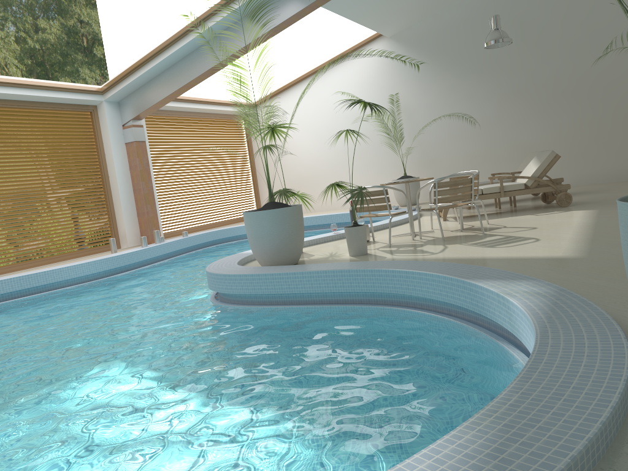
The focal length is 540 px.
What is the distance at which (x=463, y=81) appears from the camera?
42.0ft

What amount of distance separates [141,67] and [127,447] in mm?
9264

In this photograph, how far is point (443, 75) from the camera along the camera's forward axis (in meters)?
13.0

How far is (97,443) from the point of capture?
2.70m

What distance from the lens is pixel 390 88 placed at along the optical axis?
13677mm

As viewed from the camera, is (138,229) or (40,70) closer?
(138,229)

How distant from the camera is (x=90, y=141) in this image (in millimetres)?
11296

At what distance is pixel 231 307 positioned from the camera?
5.44m

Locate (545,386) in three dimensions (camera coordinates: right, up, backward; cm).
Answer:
(80, -52, -188)

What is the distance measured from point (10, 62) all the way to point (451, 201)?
1815cm

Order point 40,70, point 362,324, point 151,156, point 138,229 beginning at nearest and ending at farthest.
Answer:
point 362,324
point 138,229
point 151,156
point 40,70

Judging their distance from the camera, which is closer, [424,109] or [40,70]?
[424,109]

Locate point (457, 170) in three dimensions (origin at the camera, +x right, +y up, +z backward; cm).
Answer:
(349, 157, -1318)

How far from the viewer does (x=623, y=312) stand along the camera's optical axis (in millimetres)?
2814

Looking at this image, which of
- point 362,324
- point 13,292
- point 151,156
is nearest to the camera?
point 362,324

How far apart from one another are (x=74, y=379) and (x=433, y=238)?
429 cm

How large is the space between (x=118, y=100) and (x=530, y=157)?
8.39 metres

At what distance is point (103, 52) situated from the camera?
73.1 feet

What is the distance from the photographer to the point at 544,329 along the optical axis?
8.12 feet

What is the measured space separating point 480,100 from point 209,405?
11.4 m

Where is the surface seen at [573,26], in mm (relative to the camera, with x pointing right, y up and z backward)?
(5505, 4437, -11555)

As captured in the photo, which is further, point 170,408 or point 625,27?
point 625,27

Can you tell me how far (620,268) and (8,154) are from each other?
983 centimetres
